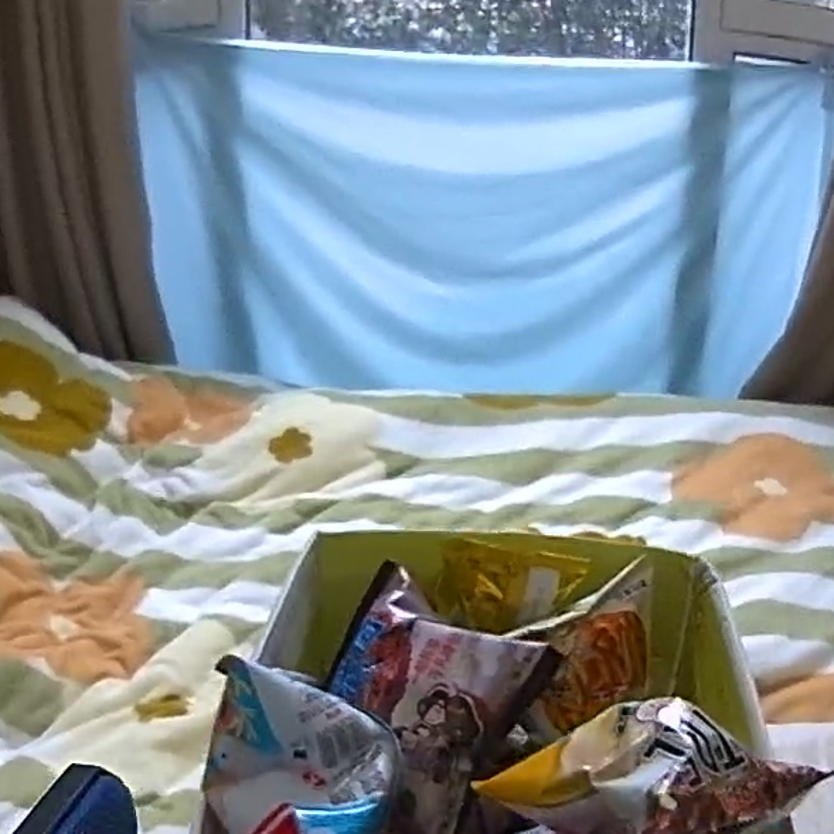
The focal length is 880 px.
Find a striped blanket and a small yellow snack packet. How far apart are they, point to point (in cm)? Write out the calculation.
Striped blanket: pixel (13, 585), depth ~ 96.4 cm
Small yellow snack packet: pixel (493, 585), depth ~ 55.8 cm
Offset across the image ~ 60.5 cm
Depth offset = 96.4 - 55.8 = 40.6 cm
Straight-line distance = sqrt(offset across the image**2 + depth offset**2) = sqrt(60.5**2 + 40.6**2) = 72.9 cm
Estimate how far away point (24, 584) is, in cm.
98.0
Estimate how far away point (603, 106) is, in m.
1.57
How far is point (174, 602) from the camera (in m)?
1.04
